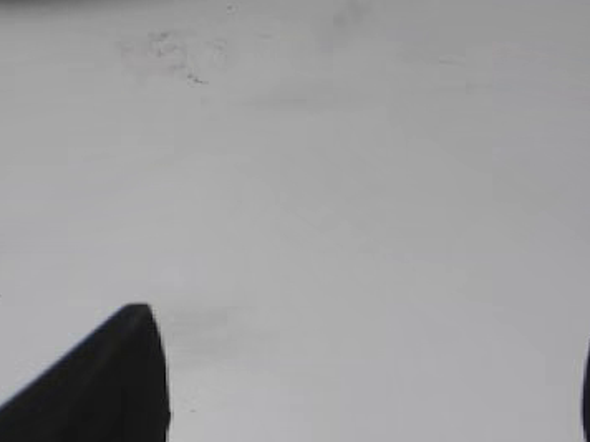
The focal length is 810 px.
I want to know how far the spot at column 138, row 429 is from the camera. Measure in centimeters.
That's 11.1 cm.

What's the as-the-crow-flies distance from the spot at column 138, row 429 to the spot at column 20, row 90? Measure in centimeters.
~39.2 cm

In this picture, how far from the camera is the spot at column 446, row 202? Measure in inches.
Around 15.8 in.

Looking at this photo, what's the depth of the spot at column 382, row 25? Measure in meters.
Roughly 0.492 m.

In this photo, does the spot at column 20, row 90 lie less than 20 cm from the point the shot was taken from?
no

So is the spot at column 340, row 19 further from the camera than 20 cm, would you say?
yes

